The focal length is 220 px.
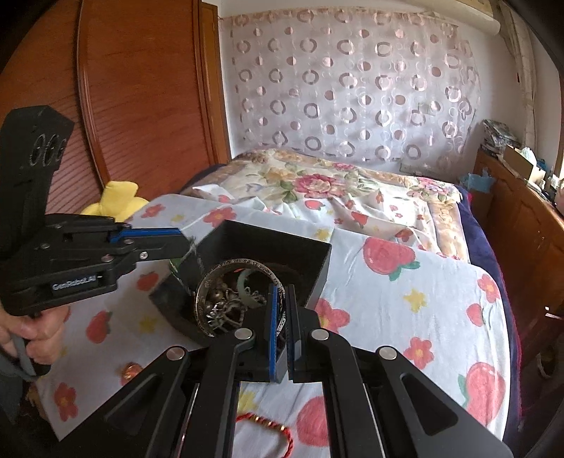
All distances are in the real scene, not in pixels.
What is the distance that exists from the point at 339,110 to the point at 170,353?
6.487 ft

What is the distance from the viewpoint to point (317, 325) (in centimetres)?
8.9

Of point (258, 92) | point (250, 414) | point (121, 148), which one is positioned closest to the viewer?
point (250, 414)

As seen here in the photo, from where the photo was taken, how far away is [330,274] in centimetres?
24.6

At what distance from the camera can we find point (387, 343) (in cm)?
17.2

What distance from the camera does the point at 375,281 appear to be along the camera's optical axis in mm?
233

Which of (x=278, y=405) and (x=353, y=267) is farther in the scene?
(x=353, y=267)

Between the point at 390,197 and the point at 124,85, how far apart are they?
4.214 feet

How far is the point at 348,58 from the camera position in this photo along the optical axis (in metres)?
1.256

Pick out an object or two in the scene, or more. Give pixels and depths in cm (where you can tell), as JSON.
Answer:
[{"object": "bangle", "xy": [229, 299]}, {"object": "red cord bracelet", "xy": [271, 423]}, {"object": "box", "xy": [282, 243], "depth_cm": 22.3}]

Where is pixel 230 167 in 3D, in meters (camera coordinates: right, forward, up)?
(-0.288, 1.172, 0.402)

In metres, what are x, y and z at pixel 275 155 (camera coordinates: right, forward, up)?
(-0.033, 1.252, 0.498)

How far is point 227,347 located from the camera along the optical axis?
6.9 centimetres

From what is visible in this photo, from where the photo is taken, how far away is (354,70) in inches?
51.55

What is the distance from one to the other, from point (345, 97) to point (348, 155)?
53.7 centimetres

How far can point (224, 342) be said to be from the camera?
0.236ft

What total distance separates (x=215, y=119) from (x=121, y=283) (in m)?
2.031

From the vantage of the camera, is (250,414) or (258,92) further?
(258,92)
